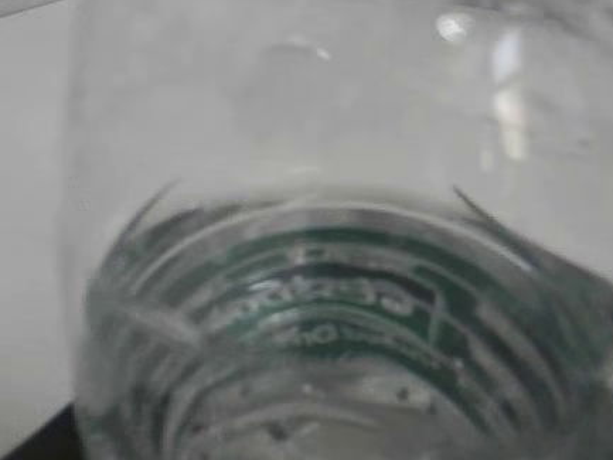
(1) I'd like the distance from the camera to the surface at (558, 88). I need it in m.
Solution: Estimated at 0.433 m.
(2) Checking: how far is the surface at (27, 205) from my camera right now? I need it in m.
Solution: Depth: 0.267 m.
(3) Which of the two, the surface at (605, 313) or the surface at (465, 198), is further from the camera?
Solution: My answer is the surface at (465, 198).
